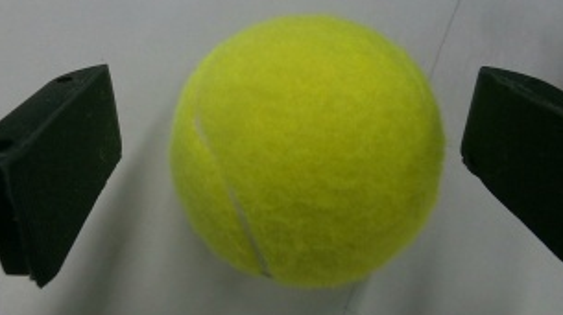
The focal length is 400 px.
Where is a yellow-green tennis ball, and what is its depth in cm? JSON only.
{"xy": [307, 139], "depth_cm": 7.2}
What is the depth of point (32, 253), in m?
0.07
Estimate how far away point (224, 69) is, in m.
0.08
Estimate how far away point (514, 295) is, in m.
0.14
